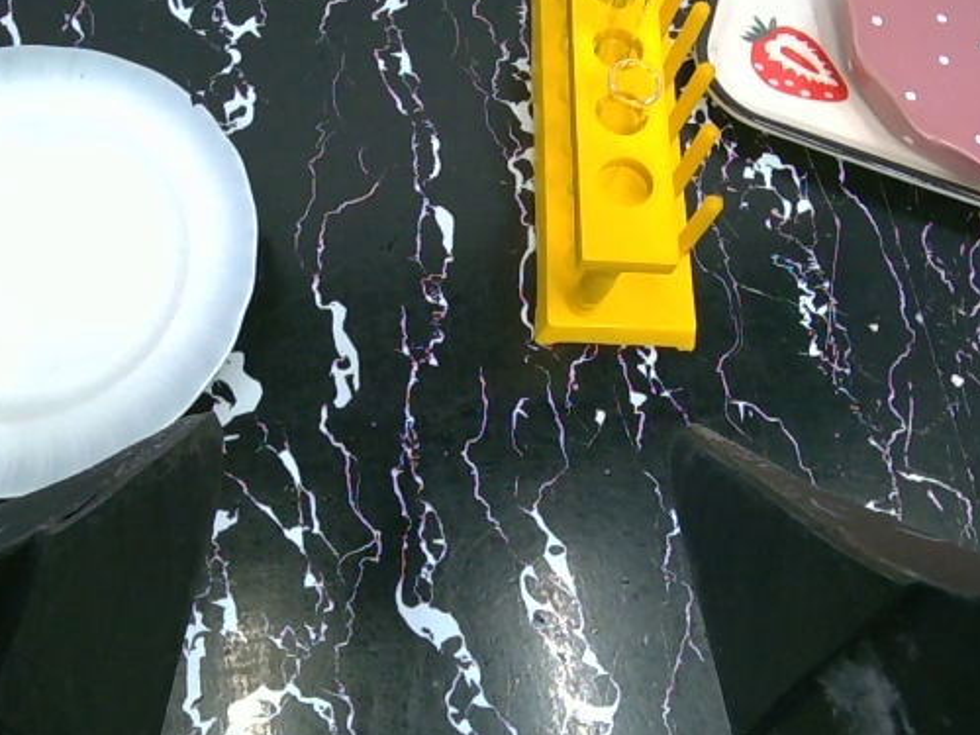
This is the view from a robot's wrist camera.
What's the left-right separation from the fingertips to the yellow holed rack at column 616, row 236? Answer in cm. Estimate: 6.1 centimeters to the right.
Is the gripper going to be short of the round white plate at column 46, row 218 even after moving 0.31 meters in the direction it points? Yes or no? no
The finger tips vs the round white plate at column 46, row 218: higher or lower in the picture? The finger tips are lower in the picture.
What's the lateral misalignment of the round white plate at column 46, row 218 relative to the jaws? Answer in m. That's 0.194 meters to the left.
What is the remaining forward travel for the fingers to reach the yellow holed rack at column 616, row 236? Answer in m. 0.139 meters along the approach axis.
